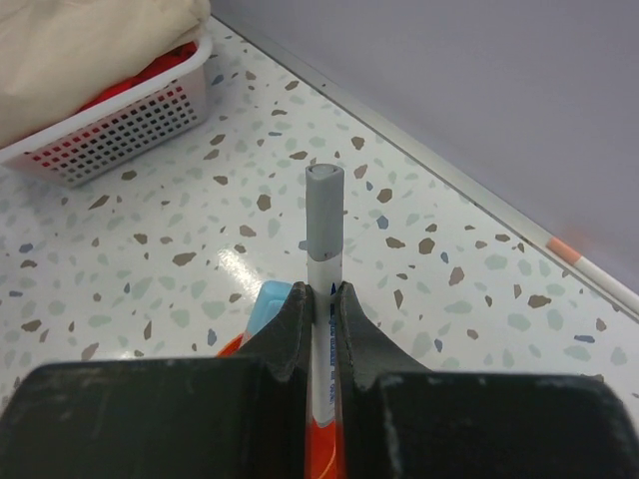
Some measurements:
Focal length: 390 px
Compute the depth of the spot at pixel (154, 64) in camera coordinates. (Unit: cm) 39.1 cm
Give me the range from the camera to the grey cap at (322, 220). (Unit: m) 0.134 m
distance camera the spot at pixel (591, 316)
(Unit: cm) 34.2 cm
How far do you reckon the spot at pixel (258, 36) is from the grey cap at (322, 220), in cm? 53.9 cm
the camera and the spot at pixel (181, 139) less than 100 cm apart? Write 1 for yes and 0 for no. 1
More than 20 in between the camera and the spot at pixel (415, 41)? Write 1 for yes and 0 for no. 0
